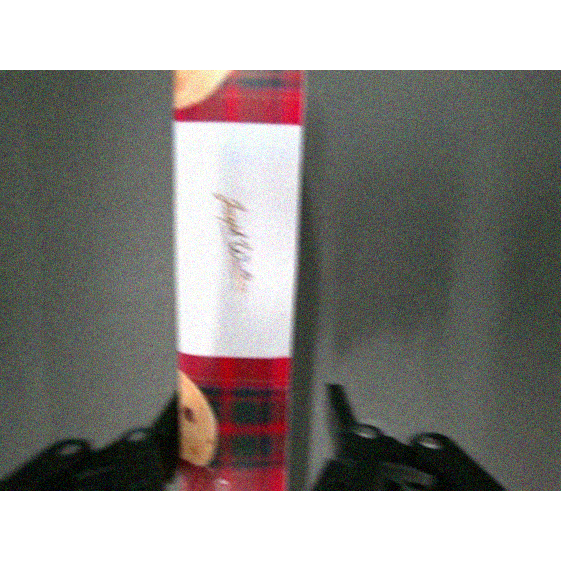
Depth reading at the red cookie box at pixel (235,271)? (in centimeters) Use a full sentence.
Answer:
The depth at the red cookie box at pixel (235,271) is 10.4 cm.
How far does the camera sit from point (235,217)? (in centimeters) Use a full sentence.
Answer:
The depth at point (235,217) is 10.2 cm.
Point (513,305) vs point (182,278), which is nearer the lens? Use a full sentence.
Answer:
Measured from the camera, the closer of point (513,305) and point (182,278) is point (182,278).
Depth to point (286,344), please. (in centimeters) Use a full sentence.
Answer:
The range from the camera to point (286,344) is 10.7 cm.
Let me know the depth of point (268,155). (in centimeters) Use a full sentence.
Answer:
Along the camera's viewing axis, point (268,155) is 10.1 cm out.
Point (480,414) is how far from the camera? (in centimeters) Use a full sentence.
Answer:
Measured from the camera, point (480,414) is 19.8 cm away.
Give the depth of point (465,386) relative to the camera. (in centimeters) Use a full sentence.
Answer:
The camera sees point (465,386) at a depth of 19.6 cm.
